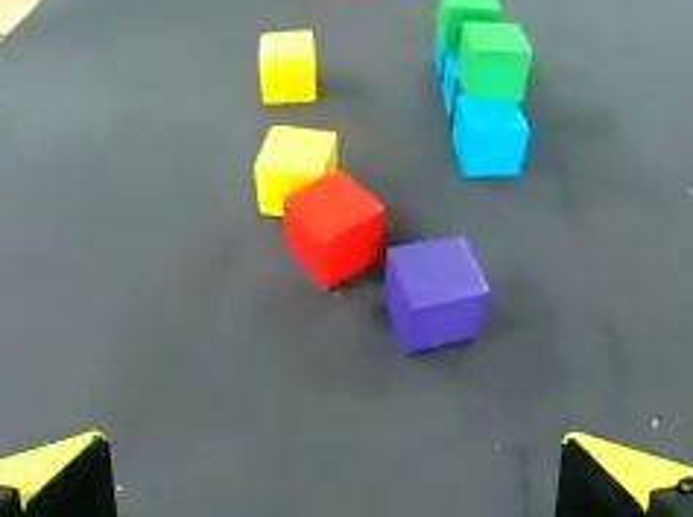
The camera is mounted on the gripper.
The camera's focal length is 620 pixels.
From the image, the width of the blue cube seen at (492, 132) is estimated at 0.037 m.
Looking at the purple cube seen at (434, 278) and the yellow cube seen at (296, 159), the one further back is the yellow cube.
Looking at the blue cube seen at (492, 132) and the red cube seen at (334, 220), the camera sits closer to the red cube.
